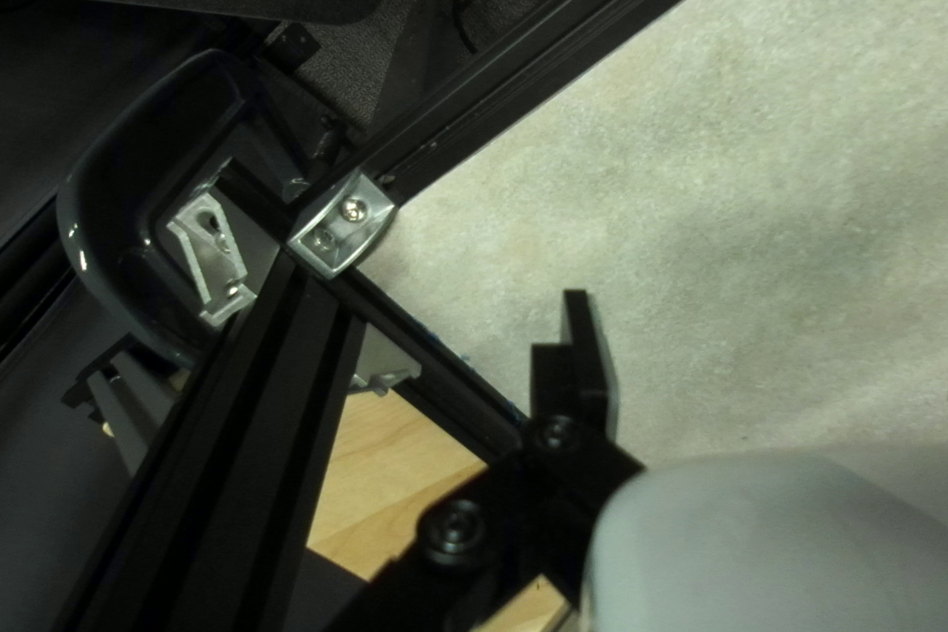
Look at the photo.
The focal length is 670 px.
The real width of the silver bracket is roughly 2.0 centimeters.
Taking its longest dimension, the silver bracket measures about 3.5 centimeters.
